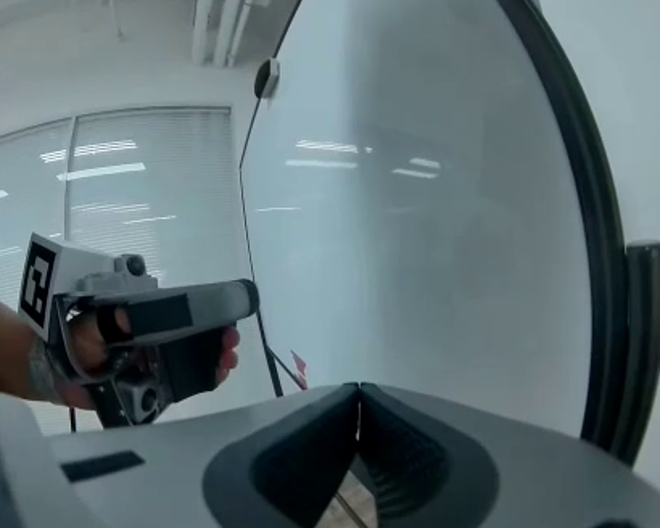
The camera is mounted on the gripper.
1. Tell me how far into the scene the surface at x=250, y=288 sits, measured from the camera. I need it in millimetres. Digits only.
151
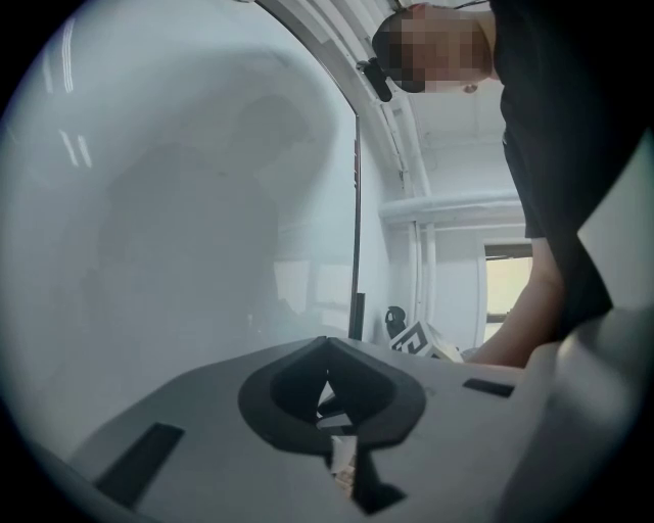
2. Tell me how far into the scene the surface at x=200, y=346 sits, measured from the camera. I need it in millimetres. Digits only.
92
